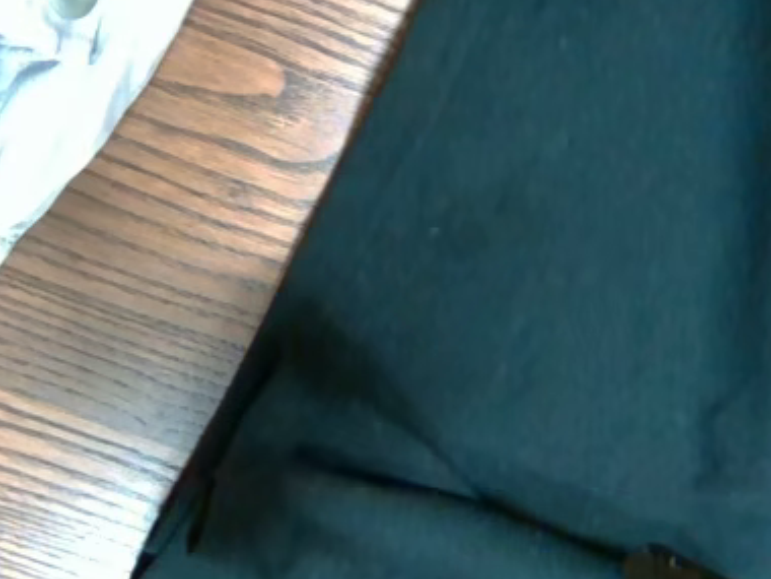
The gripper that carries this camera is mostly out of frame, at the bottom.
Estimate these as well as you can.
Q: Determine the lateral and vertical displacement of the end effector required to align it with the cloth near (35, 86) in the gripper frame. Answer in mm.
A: 68mm left / 56mm up
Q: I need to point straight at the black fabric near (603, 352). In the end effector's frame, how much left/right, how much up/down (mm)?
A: 92mm right / 23mm down
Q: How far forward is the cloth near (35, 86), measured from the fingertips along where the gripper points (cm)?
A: 10cm
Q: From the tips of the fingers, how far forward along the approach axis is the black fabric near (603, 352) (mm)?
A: 112mm
